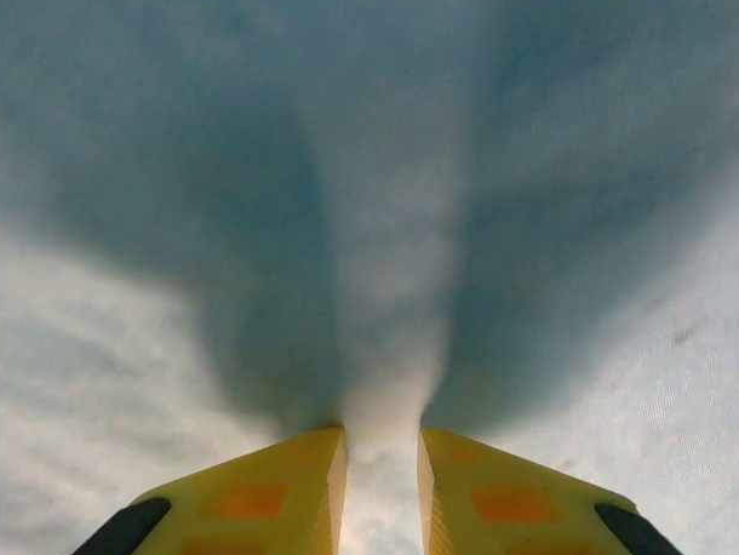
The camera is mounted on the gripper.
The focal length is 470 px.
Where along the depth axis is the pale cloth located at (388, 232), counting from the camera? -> Roughly 7.3 centimeters from the viewpoint.
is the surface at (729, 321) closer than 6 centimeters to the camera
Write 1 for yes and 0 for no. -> 0
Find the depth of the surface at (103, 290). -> Its depth is about 6.9 centimeters.
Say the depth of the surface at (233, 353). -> Depth: 8.2 centimeters.
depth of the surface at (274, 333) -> I'd estimate 8.1 centimeters.
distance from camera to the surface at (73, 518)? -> 10.0 centimeters.
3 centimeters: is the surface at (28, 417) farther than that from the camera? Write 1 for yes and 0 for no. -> 1
